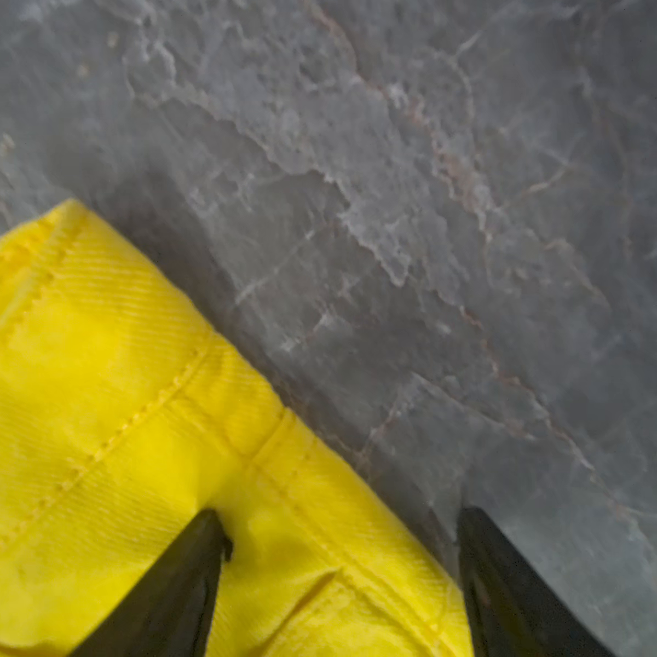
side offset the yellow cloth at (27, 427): Left 0.07 metres.
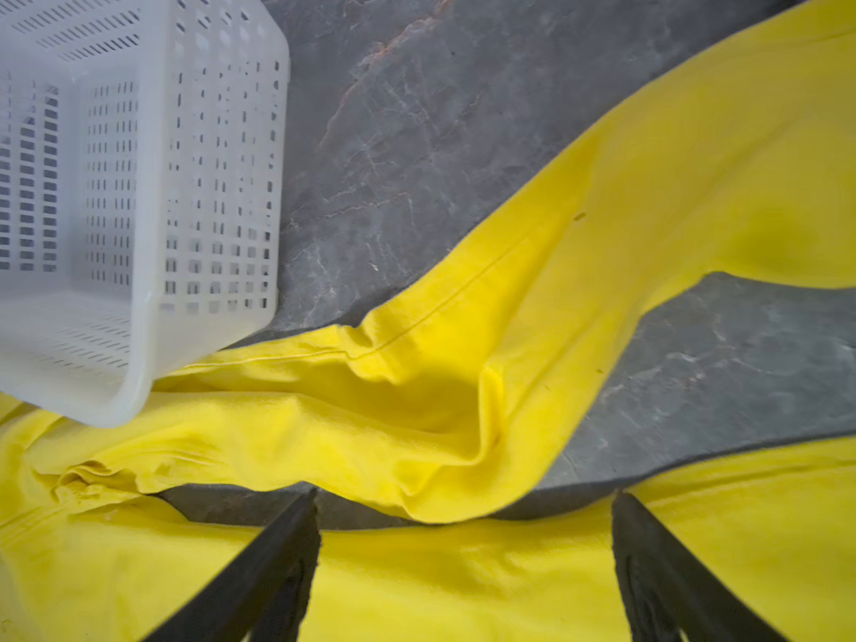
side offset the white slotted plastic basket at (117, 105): Left 0.31 metres.
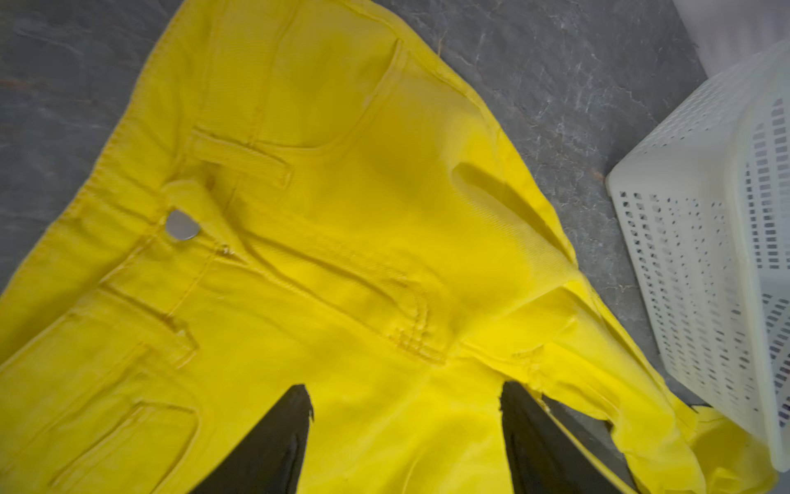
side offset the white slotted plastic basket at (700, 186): Right 0.21 metres.
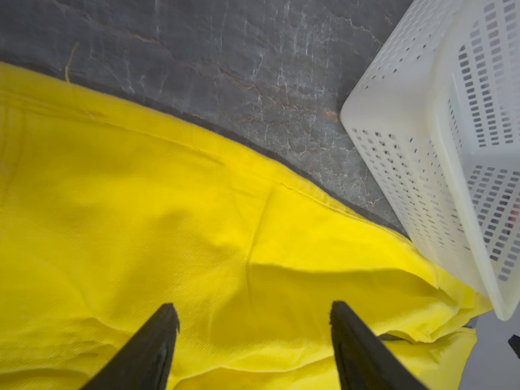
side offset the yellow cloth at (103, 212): Left 0.09 metres.
